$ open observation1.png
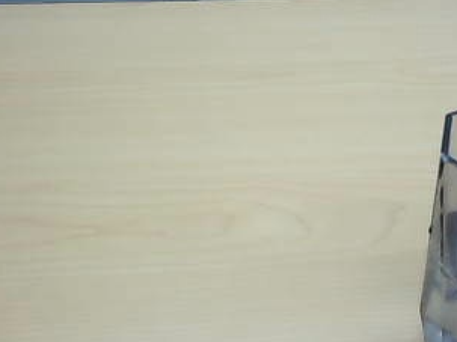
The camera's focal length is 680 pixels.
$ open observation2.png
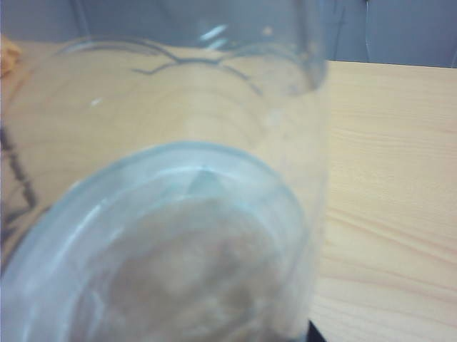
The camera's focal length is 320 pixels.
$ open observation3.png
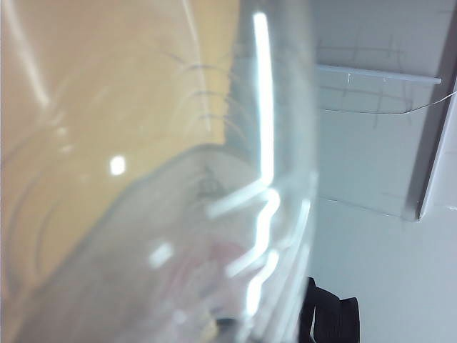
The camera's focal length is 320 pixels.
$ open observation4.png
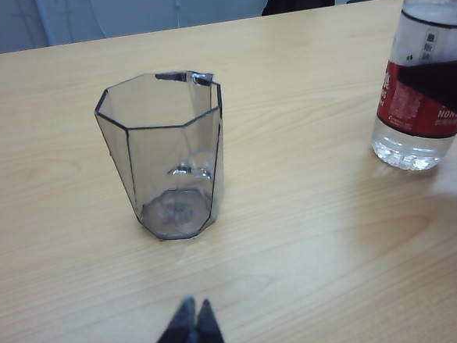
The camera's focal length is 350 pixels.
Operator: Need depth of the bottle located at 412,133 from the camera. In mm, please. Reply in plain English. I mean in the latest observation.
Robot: I'd estimate 298 mm.
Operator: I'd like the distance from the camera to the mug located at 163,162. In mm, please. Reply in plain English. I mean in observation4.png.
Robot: That's 214 mm.
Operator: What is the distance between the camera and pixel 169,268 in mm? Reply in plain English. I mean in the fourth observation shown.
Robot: Roughly 245 mm from the viewpoint.
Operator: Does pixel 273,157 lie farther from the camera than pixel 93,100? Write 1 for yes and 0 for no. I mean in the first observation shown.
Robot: 0
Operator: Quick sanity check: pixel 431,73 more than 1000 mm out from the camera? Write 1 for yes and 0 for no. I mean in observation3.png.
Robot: 1
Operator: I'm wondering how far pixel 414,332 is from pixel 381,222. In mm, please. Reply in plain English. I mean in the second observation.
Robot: Roughly 80 mm.
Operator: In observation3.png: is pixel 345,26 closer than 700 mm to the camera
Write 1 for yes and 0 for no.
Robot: 0
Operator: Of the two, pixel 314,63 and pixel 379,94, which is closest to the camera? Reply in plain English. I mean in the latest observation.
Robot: Should be pixel 379,94.
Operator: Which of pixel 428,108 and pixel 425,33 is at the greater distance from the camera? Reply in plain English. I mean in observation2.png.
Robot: I'd go with pixel 425,33.
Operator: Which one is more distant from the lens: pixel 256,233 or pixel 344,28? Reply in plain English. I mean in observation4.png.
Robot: Pixel 344,28 is deeper.
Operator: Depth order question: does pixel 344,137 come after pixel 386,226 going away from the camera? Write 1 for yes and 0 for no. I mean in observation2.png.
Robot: 1
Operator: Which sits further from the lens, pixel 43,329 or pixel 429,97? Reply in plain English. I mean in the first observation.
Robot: Pixel 429,97 sits farther back.
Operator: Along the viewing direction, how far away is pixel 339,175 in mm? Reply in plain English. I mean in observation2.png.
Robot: Around 280 mm.
